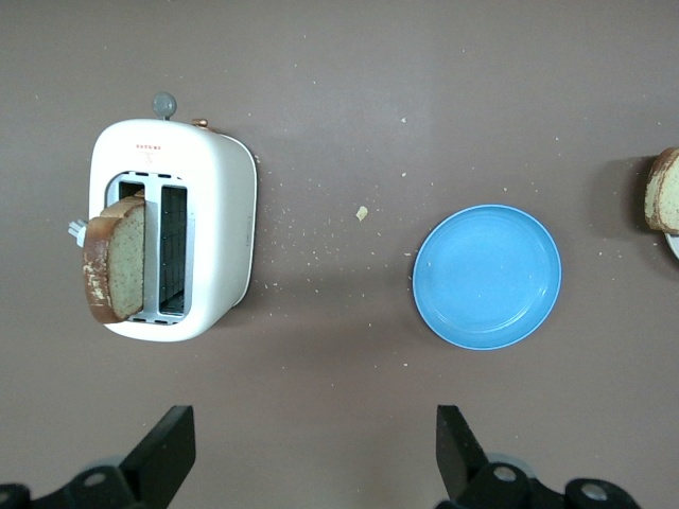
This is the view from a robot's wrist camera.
1. Is the toaster lost if only the left half of the frame is kept?
A: no
B: yes
A: no
2. If the goal is to get the toaster nearer the photo's vertical midline, should I tap its right or left side?
A: left
B: right
A: left
